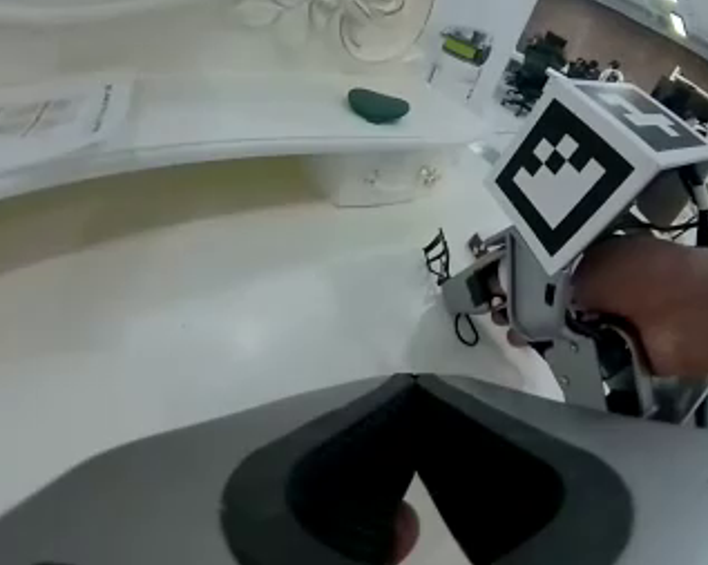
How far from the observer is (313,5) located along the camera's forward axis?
242 mm

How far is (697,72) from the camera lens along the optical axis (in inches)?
99.31

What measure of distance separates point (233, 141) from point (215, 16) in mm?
125

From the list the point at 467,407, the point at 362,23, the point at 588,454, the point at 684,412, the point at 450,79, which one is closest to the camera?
the point at 588,454

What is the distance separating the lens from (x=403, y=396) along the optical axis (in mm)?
108

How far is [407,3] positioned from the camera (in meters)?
0.273

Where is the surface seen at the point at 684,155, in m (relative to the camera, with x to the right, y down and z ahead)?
(0.125, -0.043, 0.085)

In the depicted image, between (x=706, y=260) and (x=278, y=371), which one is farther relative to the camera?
(x=278, y=371)

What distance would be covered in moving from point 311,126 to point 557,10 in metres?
5.433

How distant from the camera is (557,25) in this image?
3.301 meters

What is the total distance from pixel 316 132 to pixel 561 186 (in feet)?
0.566

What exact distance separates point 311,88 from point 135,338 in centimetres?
24.2

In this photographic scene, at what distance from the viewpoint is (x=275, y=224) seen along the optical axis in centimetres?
29.0

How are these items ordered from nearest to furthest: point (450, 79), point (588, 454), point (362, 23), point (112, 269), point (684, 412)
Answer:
point (588, 454) < point (684, 412) < point (112, 269) < point (362, 23) < point (450, 79)

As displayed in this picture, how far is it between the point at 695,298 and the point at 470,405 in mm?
109

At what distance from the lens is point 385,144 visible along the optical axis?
0.254m

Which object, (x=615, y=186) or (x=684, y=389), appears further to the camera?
(x=684, y=389)

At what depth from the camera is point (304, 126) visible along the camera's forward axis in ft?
0.754

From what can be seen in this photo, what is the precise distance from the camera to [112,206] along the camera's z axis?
10.07 inches

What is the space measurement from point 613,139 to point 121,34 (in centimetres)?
31.3

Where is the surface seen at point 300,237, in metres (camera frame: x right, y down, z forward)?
(-0.046, -0.037, 0.289)

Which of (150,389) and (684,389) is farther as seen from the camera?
(150,389)

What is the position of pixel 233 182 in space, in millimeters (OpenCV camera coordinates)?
(-117, -92, 309)
